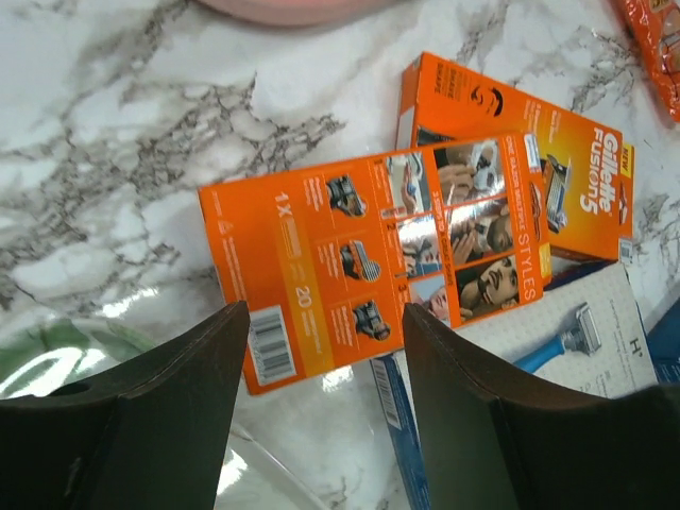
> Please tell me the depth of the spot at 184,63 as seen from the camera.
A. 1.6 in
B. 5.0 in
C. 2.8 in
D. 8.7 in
D
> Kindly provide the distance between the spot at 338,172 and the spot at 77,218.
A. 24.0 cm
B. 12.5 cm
B
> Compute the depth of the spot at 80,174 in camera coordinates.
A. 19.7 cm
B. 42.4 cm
A
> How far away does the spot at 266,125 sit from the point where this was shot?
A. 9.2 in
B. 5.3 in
A
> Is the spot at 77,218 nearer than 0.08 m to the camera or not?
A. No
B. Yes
A
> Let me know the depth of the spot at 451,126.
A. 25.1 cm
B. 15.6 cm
A
